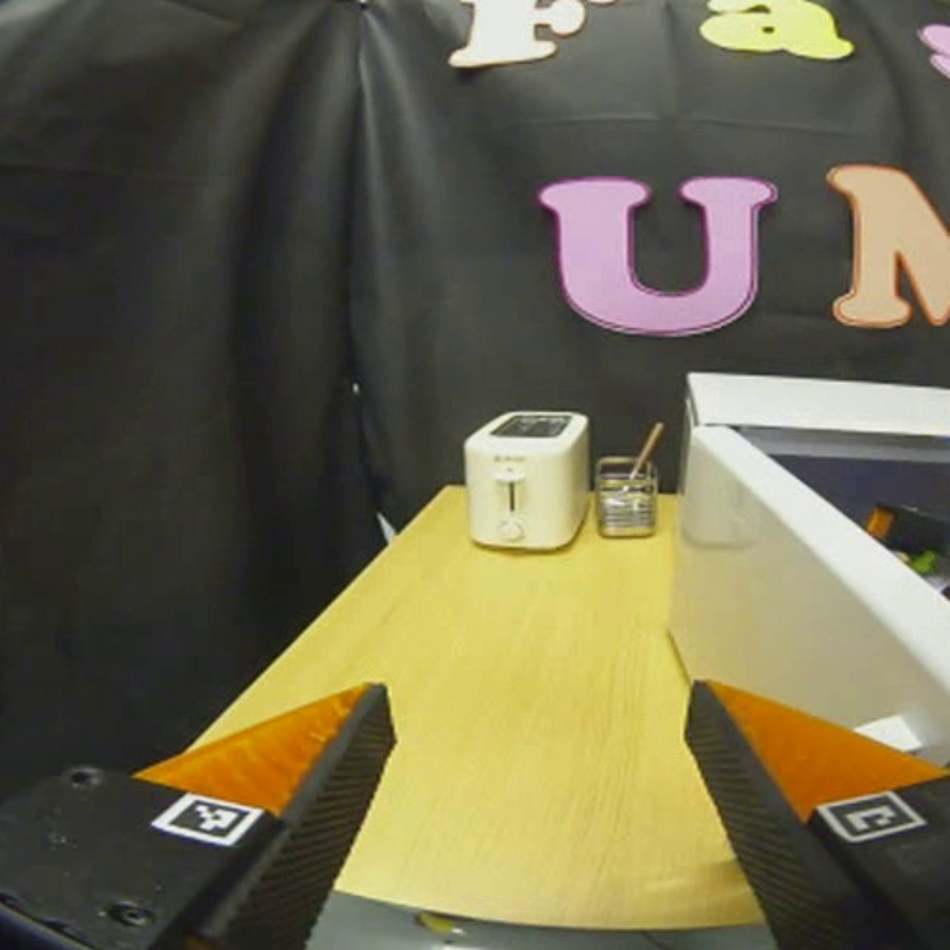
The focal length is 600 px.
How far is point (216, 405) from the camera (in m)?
0.661
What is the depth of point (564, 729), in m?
0.413
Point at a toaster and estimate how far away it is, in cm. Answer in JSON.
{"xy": [525, 476], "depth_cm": 67.5}
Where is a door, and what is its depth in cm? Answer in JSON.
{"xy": [823, 611], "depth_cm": 25.2}
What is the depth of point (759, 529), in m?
0.335
